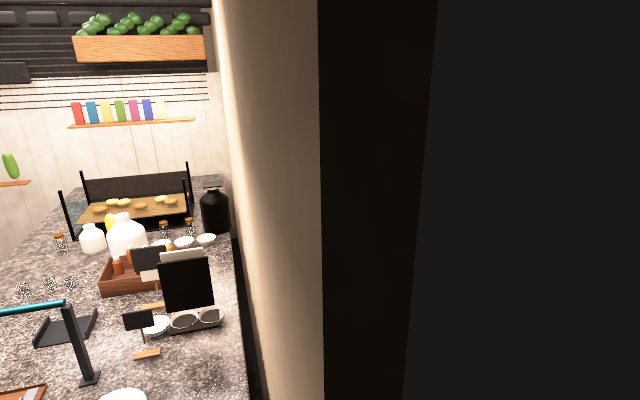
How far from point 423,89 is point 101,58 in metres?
4.50

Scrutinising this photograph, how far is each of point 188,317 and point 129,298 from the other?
20.90 inches

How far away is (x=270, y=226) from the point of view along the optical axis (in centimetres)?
92.2

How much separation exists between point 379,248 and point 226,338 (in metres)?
1.93

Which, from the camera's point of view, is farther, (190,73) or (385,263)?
(190,73)

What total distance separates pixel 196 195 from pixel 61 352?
235.0 cm

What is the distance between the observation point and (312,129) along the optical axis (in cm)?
39.8

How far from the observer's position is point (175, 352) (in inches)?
79.94

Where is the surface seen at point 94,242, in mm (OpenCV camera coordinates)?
(-1820, 343, 3010)

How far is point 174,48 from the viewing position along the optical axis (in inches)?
160.57

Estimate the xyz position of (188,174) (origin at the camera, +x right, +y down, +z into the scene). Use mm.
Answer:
(-1361, -264, 3860)

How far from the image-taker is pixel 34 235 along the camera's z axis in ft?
11.04

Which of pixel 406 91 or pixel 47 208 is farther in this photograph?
pixel 47 208

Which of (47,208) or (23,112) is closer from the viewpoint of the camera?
(23,112)

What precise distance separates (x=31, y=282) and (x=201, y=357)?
1608 mm

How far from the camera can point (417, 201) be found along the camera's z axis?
1.424ft

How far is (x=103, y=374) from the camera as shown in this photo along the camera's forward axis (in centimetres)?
190.0

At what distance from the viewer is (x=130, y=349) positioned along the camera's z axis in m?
2.06

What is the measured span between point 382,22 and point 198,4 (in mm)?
4526

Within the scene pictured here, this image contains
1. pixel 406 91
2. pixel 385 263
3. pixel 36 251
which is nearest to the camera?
pixel 406 91

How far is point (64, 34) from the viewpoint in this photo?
13.071 ft

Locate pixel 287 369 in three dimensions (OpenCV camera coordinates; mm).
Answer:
(-81, 422, 928)

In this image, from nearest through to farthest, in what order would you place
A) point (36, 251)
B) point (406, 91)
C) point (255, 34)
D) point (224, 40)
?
point (406, 91), point (255, 34), point (224, 40), point (36, 251)
